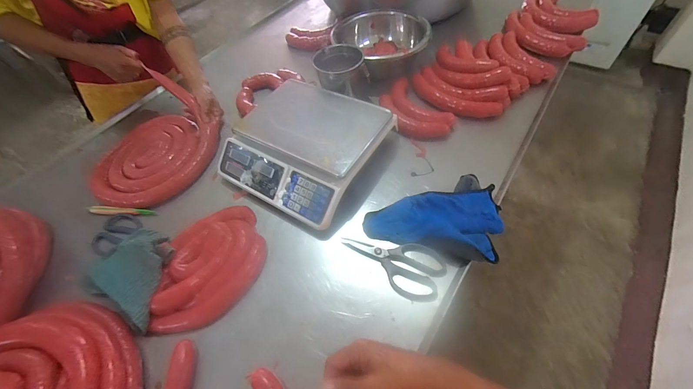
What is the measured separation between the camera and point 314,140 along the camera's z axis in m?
0.67

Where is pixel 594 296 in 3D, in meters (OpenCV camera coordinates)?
(1.038, 0.429, 1.242)

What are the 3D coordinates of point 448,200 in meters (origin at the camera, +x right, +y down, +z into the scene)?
(0.209, 0.013, 0.606)

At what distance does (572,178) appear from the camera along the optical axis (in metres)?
1.66

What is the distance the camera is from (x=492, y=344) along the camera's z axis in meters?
1.16

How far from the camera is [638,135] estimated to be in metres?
1.77

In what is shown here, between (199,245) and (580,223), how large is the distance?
1691mm

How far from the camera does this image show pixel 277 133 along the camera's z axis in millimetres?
686

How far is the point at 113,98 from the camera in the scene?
92.6 centimetres

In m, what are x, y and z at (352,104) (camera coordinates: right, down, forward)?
(0.014, -0.217, 0.716)

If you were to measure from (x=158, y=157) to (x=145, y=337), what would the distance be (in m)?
0.44

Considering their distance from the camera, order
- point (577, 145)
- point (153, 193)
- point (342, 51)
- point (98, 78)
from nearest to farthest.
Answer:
point (153, 193)
point (342, 51)
point (98, 78)
point (577, 145)

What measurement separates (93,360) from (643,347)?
1592 mm

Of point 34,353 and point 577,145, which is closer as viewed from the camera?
point 34,353

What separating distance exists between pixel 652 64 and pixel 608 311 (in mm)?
1530

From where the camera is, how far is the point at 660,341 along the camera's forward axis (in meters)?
1.01

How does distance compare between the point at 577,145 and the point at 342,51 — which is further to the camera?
the point at 577,145

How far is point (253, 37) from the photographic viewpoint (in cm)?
109.0

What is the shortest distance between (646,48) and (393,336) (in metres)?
2.32

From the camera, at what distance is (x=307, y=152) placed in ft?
2.10

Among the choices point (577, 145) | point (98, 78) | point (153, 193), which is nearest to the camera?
point (153, 193)

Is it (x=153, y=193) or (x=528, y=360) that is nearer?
(x=153, y=193)

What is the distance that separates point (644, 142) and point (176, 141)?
2.40 metres
